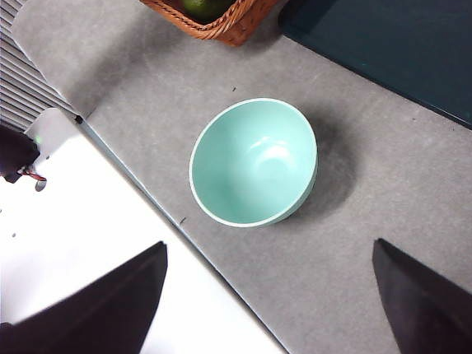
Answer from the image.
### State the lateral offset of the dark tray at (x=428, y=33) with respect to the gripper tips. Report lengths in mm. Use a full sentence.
The left/right gap between the gripper fingers and the dark tray at (x=428, y=33) measures 154 mm to the right.

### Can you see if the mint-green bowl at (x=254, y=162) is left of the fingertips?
yes

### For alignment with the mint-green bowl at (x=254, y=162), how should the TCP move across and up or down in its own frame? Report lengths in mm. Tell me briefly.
You'd move 17 mm to the left and 65 mm down.

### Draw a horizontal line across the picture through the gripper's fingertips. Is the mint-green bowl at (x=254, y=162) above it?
Yes.

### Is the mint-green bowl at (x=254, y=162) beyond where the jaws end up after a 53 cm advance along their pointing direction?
no

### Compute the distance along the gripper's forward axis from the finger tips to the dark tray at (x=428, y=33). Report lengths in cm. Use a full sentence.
The remaining forward travel before the fingers are even with the dark tray at (x=428, y=33) is 28.0 cm.

